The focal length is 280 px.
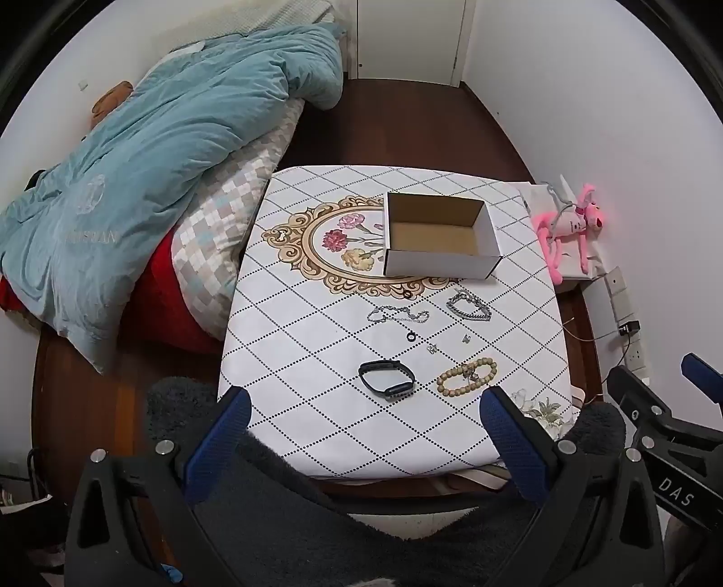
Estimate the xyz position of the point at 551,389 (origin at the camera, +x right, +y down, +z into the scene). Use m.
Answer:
(0.304, 0.134, 0.359)

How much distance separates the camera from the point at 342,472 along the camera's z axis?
32.1cm

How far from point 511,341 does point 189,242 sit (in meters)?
0.572

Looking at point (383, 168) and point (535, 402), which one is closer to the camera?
point (535, 402)

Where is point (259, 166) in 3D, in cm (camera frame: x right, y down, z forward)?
(-24.0, -32.0, 54.2)

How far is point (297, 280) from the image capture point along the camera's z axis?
433mm

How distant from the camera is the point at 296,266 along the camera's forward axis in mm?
443

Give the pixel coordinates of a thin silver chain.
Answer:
(398, 314)

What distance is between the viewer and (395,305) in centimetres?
41.8

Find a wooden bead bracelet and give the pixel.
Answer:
(468, 375)

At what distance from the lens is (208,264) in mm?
429

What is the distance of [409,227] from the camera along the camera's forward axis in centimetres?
47.7

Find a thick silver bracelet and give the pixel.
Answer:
(470, 305)

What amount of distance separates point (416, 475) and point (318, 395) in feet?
0.589

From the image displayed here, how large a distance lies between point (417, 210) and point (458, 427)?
35.9 centimetres

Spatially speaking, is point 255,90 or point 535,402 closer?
point 535,402

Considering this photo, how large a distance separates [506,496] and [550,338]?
266mm

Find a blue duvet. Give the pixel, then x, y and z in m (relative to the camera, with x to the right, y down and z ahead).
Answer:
(149, 172), at (-0.374, -0.235, 0.331)

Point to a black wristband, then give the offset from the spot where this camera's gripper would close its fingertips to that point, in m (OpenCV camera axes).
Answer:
(387,379), offset (0.032, 0.066, 0.241)

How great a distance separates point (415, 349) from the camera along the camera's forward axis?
1.279 feet

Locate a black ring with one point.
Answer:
(411, 337)

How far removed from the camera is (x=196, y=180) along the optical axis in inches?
17.35

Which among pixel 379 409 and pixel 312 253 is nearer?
pixel 379 409
